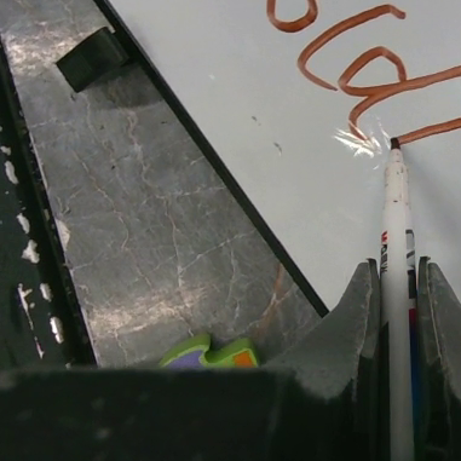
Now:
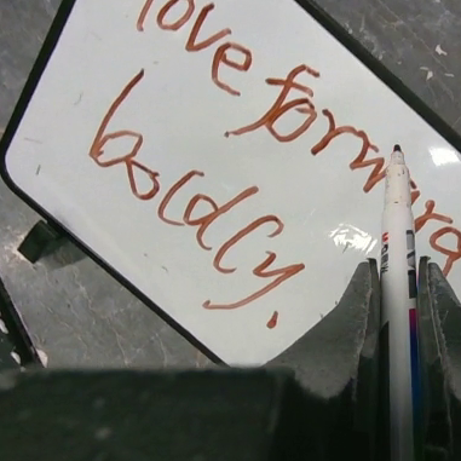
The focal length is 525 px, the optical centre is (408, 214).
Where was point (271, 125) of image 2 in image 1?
out of view
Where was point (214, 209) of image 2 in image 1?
[399, 80]
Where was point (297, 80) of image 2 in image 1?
out of view
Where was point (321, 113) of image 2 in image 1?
out of view
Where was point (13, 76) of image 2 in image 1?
out of view
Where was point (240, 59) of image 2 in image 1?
out of view
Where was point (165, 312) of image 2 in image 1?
[258, 214]
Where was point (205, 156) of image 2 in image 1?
out of view
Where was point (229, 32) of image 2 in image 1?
out of view
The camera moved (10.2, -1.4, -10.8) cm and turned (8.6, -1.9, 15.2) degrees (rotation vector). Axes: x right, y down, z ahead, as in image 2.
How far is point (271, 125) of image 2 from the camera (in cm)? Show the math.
Same point in image 1: out of view, so can't triangulate
Depth ≈ 26.2 cm
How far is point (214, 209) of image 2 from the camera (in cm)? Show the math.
Same point in image 1: (399, 80)
Lens distortion: small
Corrected for the turn = (399, 80) rotated by (-8.6, 1.9, -15.2) degrees = (393, 165)
Parallax in x = 393 − 214 = 179 px
Pixels from centre = 393 − 408 = -15 px
Depth = (focal length × move right − pixels from centre × move ahead) ÷ parallax = (525 × 10.2 − (-15) × (-10.8)) ÷ 179 = (5355 − 162) ÷ 179 = 5193 ÷ 179 = 29.0 cm
